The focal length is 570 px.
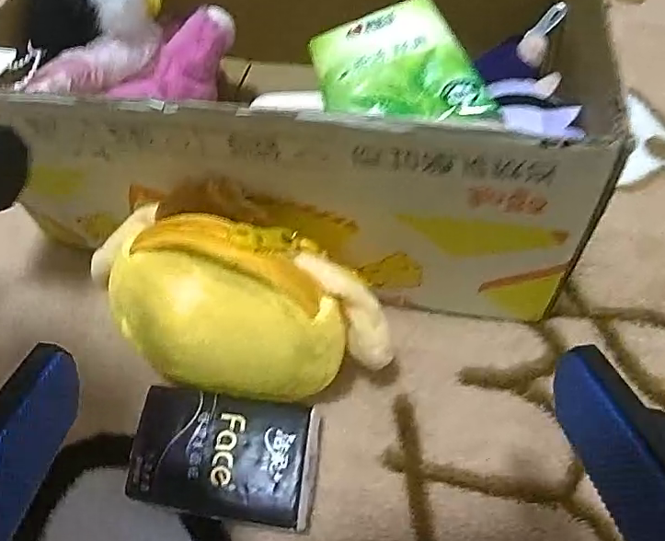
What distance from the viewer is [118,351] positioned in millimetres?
234

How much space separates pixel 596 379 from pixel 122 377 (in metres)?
0.192

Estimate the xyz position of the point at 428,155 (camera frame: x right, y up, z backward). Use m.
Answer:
(0.025, 0.030, -0.147)

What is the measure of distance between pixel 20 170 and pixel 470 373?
0.173 metres

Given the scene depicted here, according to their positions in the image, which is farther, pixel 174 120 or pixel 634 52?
pixel 634 52

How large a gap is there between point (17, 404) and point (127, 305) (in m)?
0.106

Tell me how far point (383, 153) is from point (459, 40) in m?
0.155

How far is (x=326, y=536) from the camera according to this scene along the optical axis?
7.54 inches

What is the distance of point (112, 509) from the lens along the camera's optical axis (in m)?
0.199

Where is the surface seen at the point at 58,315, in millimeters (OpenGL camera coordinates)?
(-128, -24, -245)

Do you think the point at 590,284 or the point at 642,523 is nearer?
the point at 642,523

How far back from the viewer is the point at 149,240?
175mm

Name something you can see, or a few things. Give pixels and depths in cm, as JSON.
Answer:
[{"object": "green tissue pack", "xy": [394, 60], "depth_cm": 18.2}, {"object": "cardboard box", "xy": [320, 166], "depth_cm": 16.0}, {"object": "small doll", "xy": [532, 74], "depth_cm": 20.4}, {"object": "yellow plush", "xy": [228, 304], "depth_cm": 17.4}]

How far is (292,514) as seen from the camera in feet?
0.585

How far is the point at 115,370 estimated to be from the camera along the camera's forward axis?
0.230 metres

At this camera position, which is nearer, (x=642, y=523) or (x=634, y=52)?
(x=642, y=523)

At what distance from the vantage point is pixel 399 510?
193 mm

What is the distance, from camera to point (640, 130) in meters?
0.263
